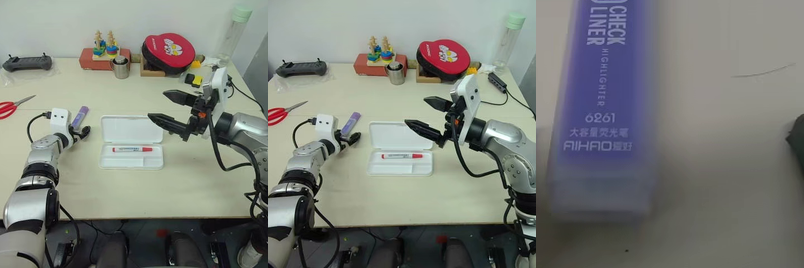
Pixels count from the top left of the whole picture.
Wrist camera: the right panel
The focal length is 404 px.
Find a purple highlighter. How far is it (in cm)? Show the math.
Pixel: (605, 53)
Edge pixels: (565, 58), (656, 58)
Size in pixels = 656 - 565 = 91 px
Real size ≈ 2.3 cm
Depth = focal length × real size / size in pixels = 404 × 2.3 / 91 = 10.2 cm
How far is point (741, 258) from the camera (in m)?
0.088
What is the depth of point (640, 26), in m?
0.103
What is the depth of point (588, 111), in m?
0.089
